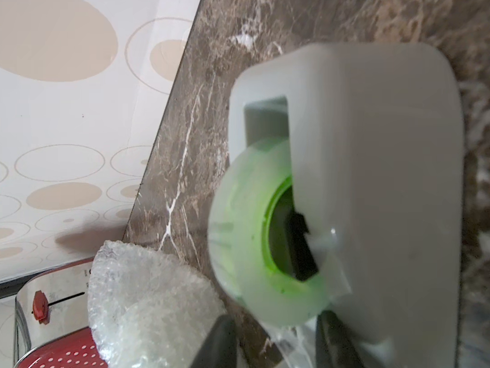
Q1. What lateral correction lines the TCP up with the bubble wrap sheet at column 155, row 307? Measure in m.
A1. Should be 0.08 metres to the left.

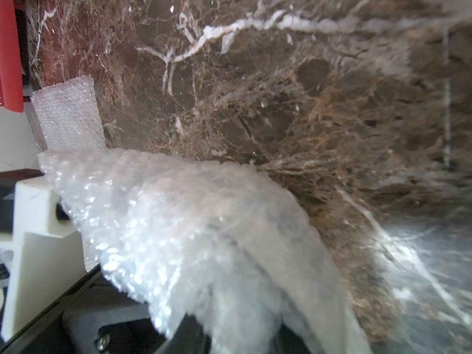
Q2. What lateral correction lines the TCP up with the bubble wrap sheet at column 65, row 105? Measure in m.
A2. Should be 0.26 metres to the left.

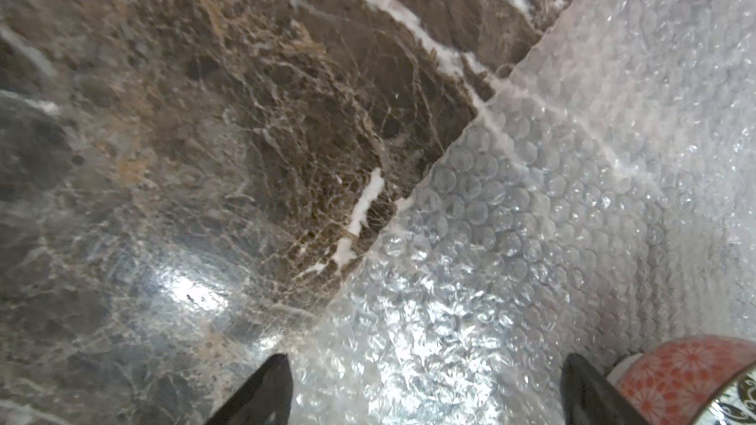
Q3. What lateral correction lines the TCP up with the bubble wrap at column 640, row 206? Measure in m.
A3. Should be 0.11 metres to the right.

